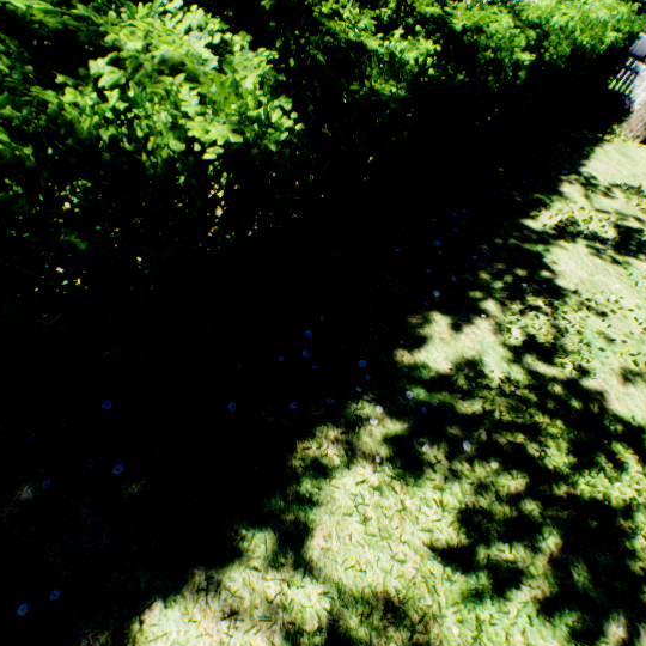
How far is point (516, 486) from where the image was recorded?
3698 mm

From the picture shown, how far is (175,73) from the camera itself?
2514 mm

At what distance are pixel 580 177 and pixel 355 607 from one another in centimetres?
983

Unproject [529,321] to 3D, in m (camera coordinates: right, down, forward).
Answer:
(2.88, -0.02, 5.24)

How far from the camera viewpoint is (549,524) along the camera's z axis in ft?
11.6

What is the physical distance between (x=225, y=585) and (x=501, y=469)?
272cm

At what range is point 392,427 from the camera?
378 cm

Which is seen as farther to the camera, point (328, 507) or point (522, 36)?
point (522, 36)

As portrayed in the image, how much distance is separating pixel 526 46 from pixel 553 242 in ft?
10.3

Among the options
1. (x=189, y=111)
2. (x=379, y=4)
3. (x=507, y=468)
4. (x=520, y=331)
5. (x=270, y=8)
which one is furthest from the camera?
(x=520, y=331)

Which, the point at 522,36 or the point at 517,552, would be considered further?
the point at 522,36

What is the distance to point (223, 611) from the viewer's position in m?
2.62

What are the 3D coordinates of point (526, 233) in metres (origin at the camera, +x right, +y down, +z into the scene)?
(3.61, -1.56, 6.66)

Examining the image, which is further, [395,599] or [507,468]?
[507,468]

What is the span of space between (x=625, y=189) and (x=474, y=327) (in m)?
7.34

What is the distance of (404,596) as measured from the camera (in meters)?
2.90

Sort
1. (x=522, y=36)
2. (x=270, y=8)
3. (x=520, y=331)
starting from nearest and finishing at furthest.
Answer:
(x=270, y=8) → (x=520, y=331) → (x=522, y=36)

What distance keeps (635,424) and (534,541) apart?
7.64 ft

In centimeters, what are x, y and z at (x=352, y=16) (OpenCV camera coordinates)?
(28, -285, 355)

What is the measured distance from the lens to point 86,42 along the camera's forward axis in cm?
237

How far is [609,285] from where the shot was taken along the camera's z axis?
6.28m

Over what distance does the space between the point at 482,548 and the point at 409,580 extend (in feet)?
2.51

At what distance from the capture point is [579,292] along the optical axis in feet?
19.3
